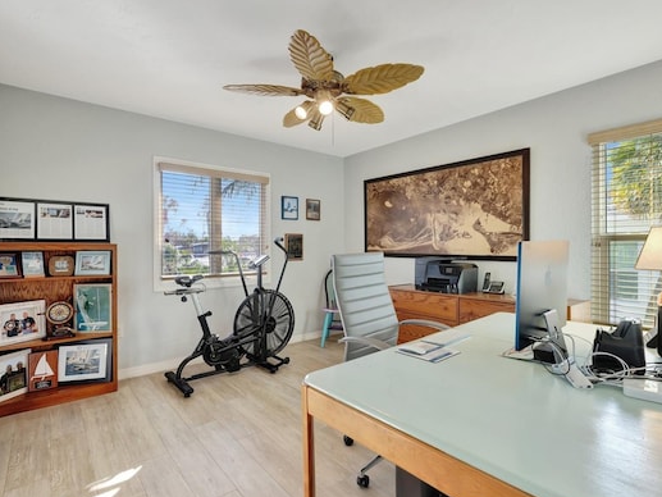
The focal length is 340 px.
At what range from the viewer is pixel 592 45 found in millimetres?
2271

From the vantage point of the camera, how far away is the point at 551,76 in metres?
2.66

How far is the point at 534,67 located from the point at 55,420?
4.13m

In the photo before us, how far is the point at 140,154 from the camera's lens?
10.1ft

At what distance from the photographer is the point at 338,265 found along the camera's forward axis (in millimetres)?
2065

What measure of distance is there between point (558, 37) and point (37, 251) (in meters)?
3.86

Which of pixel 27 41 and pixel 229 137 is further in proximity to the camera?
pixel 229 137

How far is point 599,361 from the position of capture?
4.11 ft

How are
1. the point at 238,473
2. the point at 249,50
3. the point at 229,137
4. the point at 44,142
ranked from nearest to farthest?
the point at 238,473 → the point at 249,50 → the point at 44,142 → the point at 229,137

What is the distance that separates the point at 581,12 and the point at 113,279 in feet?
11.7

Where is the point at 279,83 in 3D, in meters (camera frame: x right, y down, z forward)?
(-0.40, -1.26, 2.60)

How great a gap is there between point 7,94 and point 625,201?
472 cm

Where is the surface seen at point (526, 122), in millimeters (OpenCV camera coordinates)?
(1718, -1116, 3179)

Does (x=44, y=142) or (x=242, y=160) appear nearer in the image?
(x=44, y=142)

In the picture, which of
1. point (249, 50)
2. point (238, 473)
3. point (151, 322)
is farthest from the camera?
point (151, 322)

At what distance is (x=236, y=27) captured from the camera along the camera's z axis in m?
1.90

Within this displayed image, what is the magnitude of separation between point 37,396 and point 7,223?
4.29 feet

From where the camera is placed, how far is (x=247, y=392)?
276cm

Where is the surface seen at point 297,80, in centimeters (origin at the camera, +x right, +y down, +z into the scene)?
(-26, -126, 256)

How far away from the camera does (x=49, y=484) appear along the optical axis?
163 cm

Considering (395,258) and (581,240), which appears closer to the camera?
(581,240)

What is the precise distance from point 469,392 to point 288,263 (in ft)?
10.7

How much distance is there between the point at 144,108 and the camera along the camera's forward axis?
2948mm
